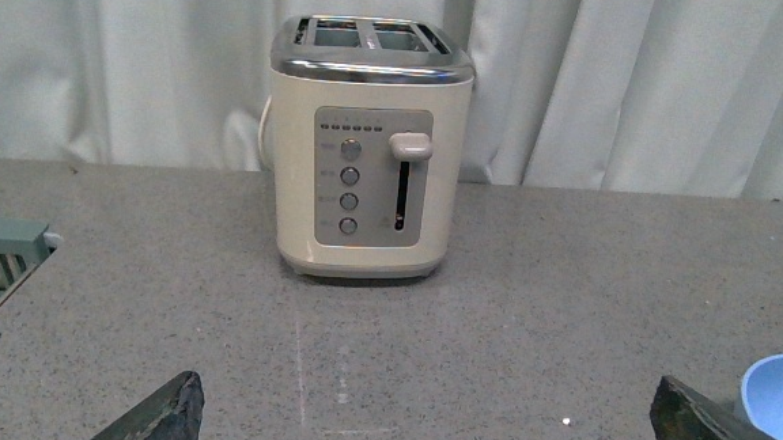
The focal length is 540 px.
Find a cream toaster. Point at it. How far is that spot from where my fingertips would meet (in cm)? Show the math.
Where the fingertips would meet: at (427, 390), depth ~ 10.2 cm
Cream toaster: at (367, 110), depth ~ 39.1 cm
Forward = object depth - fingertip depth = 39.1 - 10.2 = 28.9 cm
Right of the fingertips ~ -1.3 cm
Down from the fingertips ~ -14.9 cm
Distance = sqrt(forward**2 + right**2 + down**2) = sqrt(28.9**2 + (-1.3)**2 + (-14.9)**2) = 32.5 cm
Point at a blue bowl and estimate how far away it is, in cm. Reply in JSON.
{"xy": [772, 405], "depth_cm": 35.0}
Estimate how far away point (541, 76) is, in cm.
63.2
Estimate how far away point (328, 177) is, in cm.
41.5
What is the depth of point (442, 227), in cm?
46.1
